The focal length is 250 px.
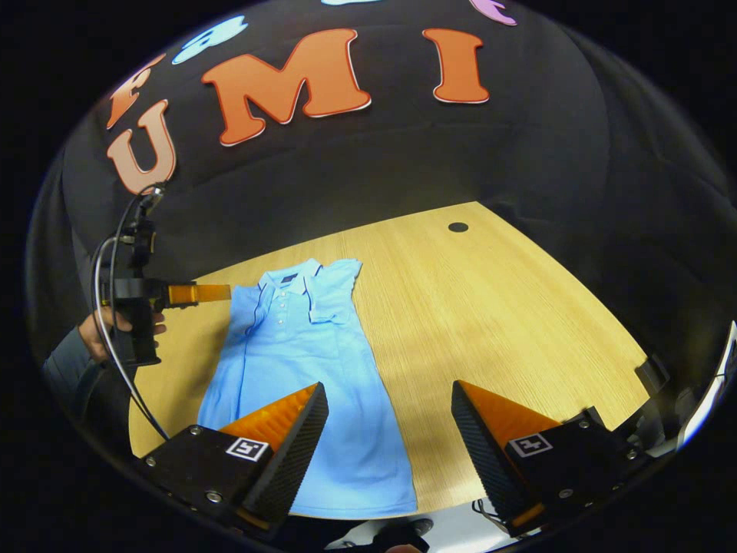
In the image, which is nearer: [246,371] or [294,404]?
[294,404]

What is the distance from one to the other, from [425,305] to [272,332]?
0.289 metres

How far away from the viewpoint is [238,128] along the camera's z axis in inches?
15.86

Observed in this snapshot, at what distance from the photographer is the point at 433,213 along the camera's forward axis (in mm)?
682

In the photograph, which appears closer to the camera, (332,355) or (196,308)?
(332,355)

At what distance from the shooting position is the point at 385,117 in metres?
0.442

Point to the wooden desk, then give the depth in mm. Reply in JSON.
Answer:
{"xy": [505, 322], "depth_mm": 333}

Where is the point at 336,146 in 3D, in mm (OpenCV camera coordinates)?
(-78, -342, 494)

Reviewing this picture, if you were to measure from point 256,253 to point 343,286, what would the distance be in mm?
386

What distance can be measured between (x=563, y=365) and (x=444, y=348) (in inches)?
7.29

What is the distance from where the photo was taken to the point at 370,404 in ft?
0.929

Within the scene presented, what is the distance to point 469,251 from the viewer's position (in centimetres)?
49.9

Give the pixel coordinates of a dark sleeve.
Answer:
[71,376]

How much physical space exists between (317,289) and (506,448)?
1.526 feet

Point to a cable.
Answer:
[110,346]

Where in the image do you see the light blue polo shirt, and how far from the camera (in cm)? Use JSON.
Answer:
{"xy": [307, 378], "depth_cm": 33.5}

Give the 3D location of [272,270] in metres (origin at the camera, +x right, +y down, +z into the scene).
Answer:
(-0.261, -0.019, 0.629)

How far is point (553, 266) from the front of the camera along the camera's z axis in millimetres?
390

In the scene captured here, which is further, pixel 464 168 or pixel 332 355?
pixel 464 168

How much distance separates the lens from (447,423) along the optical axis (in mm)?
238

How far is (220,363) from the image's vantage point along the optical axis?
14.71 inches
